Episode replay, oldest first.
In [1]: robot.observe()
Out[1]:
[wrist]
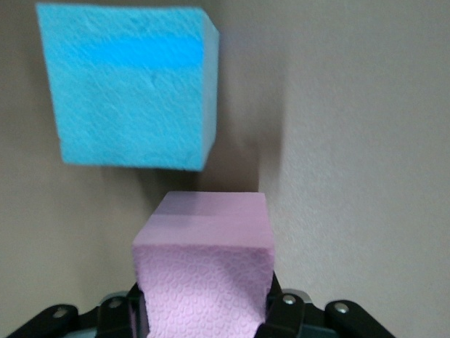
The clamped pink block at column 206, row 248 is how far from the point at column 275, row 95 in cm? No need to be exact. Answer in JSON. {"answer_cm": 10}
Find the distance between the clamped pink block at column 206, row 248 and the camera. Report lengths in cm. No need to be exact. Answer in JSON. {"answer_cm": 11}
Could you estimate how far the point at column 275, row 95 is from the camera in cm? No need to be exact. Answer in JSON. {"answer_cm": 16}
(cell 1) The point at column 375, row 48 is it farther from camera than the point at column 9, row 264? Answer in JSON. {"answer": false}
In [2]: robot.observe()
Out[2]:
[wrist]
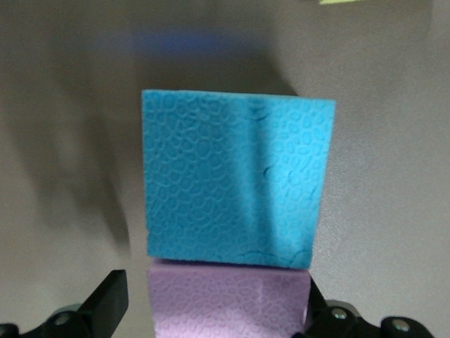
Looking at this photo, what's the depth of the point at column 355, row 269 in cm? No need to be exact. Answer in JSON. {"answer_cm": 17}
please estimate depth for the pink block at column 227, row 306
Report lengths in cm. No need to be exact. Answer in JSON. {"answer_cm": 11}
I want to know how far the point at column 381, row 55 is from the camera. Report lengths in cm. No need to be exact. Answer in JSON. {"answer_cm": 14}
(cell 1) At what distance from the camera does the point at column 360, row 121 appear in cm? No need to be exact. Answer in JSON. {"answer_cm": 17}
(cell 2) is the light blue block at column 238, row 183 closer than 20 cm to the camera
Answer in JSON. {"answer": true}
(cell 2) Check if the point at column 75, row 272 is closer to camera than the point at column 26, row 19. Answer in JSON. {"answer": false}
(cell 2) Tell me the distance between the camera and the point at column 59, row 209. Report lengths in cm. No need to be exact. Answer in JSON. {"answer_cm": 17}
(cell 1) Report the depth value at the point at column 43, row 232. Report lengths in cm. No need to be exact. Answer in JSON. {"answer_cm": 20}
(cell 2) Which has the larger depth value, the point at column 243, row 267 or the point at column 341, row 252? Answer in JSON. {"answer": "point at column 341, row 252"}
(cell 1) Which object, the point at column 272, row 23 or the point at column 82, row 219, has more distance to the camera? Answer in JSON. {"answer": "point at column 82, row 219"}
